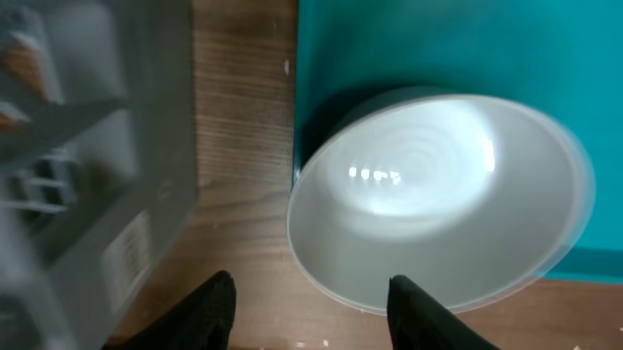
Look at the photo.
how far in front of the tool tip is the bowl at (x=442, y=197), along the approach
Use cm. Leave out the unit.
8.3
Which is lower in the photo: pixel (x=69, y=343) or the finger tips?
pixel (x=69, y=343)
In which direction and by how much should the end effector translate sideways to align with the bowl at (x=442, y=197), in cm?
7.3 to the right
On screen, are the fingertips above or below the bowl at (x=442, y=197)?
below
